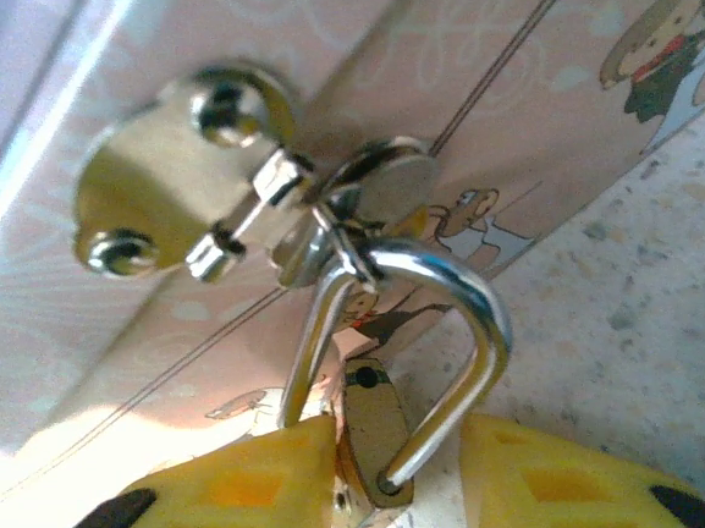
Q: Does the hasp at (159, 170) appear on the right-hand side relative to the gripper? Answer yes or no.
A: no
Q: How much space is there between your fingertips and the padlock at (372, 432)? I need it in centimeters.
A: 0.6 centimeters, roughly.
